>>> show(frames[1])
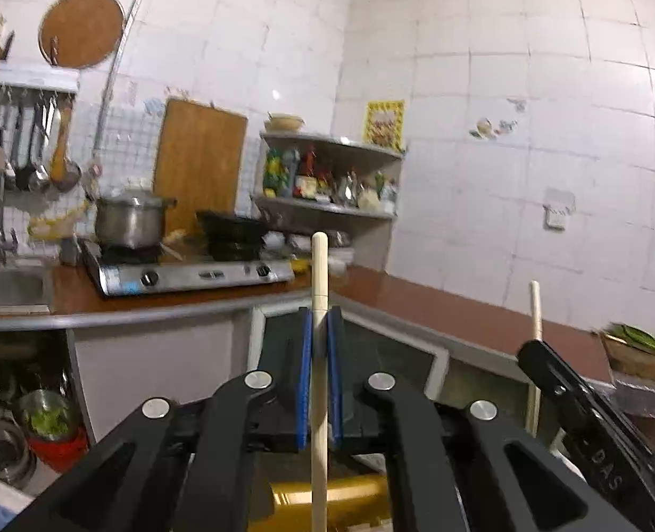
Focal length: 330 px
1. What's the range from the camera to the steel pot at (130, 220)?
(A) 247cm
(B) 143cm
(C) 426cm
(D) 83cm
(D)
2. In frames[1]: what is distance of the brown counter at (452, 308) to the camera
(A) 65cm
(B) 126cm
(B)
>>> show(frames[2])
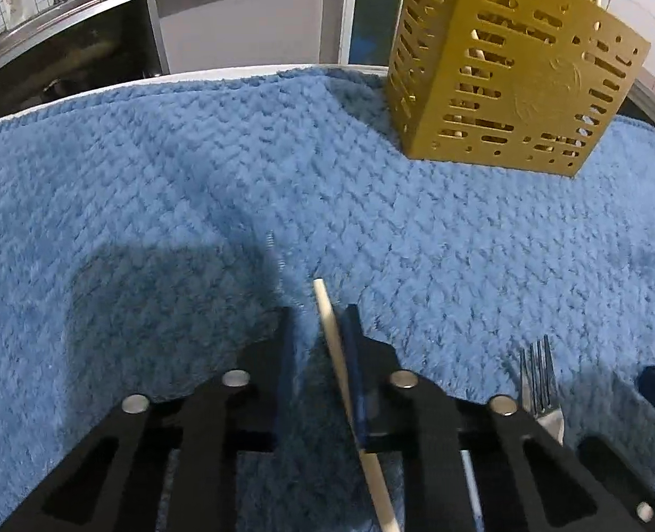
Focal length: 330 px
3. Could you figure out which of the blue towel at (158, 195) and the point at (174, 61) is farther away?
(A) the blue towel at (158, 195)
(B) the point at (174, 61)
(B)
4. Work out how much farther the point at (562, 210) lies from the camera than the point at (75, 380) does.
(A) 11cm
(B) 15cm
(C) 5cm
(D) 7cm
(D)
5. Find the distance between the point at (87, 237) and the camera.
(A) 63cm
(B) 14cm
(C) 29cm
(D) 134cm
(B)
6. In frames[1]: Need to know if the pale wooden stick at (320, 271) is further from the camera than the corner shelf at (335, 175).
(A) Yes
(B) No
(B)
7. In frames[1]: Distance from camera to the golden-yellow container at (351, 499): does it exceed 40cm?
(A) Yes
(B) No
(B)
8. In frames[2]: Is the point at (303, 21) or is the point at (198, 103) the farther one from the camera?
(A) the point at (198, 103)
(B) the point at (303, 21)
(B)
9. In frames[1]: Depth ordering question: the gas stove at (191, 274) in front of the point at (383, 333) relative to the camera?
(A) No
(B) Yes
(B)
